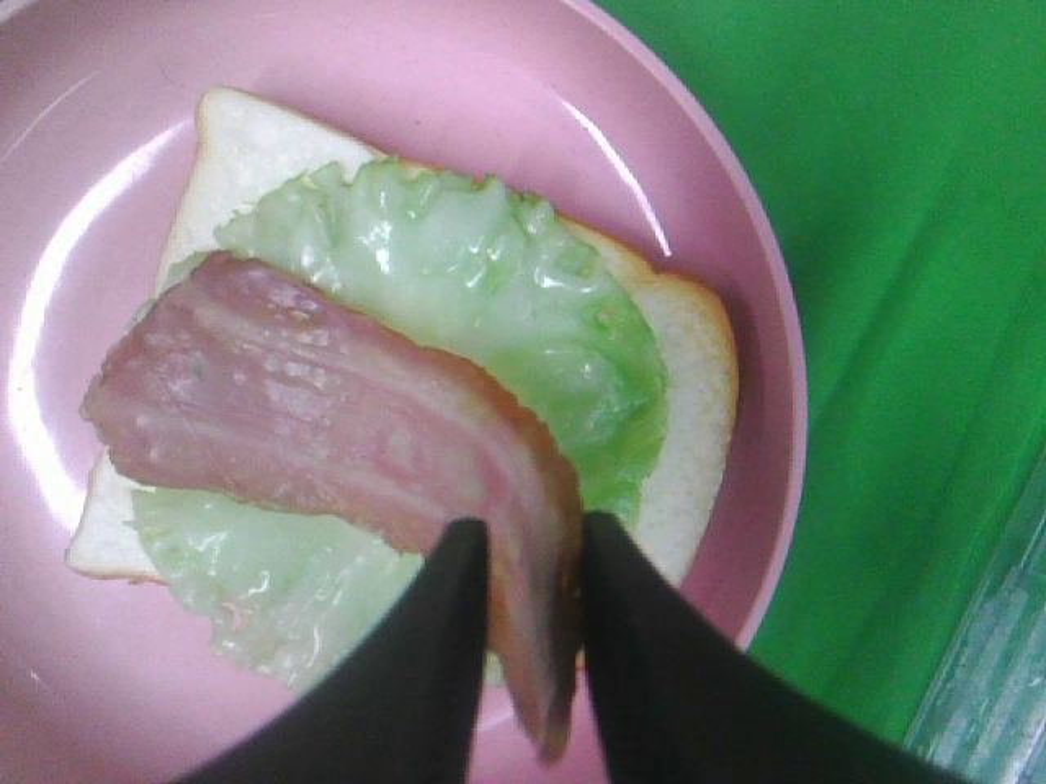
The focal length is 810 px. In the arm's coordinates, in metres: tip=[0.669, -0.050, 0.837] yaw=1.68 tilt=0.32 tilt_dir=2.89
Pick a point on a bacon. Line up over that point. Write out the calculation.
Bacon: at (252, 391)
Spot straight below the gripper: (525, 575)
Offset right in the image ~ -0.042 m
Offset up in the image ~ 0.026 m
Image right, in the arm's axes = (cos(yaw), sin(yaw)) = (cos(1.68), sin(1.68)) = (-0.109, 0.994)
Image up, in the arm's axes = (-sin(yaw), cos(yaw)) = (-0.994, -0.109)
Move = offset right * image right + offset up * image up = -0.042 * (-0.109, 0.994) + 0.026 * (-0.994, -0.109) = (-0.021, -0.045) m
Target = tip + move = (0.669, -0.050) + (-0.021, -0.045) = (0.648, -0.095) m
Distance to move = sqrt((-0.021)**2 + (-0.045)**2) = 0.050 m
Lined up before the move (within 0.02 m)? 0.050 >= 0.02, so no
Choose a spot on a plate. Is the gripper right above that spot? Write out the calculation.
Plate: at (540, 93)
Spot straight below the gripper: (525, 575)
Offset right in the image ~ 0.013 m
Offset up in the image ~ 0.088 m
Image right, in the arm's axes = (cos(yaw), sin(yaw)) = (cos(1.68), sin(1.68)) = (-0.109, 0.994)
Image up, in the arm's axes = (-sin(yaw), cos(yaw)) = (-0.994, -0.109)
Move = offset right * image right + offset up * image up = 0.013 * (-0.109, 0.994) + 0.088 * (-0.994, -0.109) = (-0.089, 0.003) m
Target = tip + move = (0.669, -0.050) + (-0.089, 0.003) = (0.580, -0.047) m
Distance to move = sqrt((-0.089)**2 + 0.003**2) = 0.089 m
Lined up (within 0.02 m)? 0.089 >= 0.02, so no
